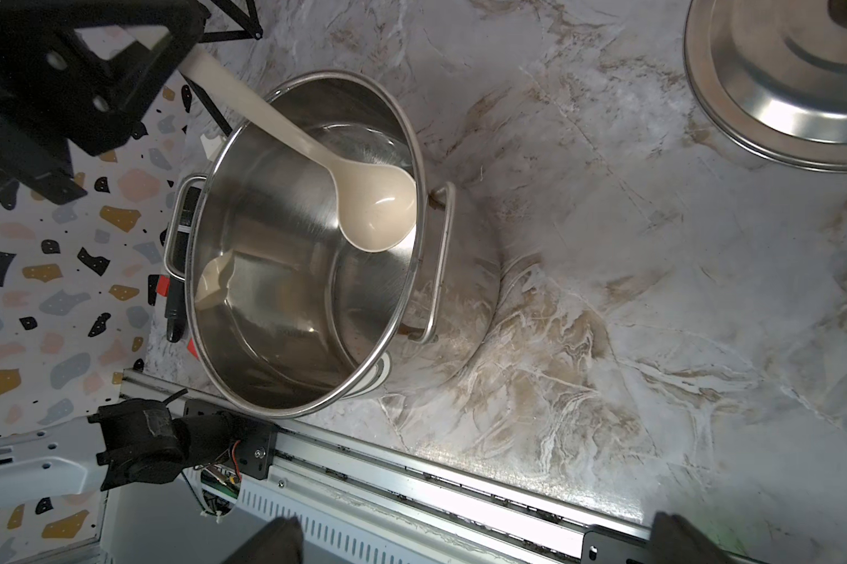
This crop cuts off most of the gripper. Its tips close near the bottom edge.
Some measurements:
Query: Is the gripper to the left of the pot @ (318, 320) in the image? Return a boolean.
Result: false
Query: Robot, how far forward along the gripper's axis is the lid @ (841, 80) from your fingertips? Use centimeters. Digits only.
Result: 27.3
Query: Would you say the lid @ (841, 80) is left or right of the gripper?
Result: right
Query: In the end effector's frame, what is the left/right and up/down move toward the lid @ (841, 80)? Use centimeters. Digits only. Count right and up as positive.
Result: 27.5, 11.6
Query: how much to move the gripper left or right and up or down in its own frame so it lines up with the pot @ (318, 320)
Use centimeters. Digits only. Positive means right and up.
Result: -20.0, -11.4
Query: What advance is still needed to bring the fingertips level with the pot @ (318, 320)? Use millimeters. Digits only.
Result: 344
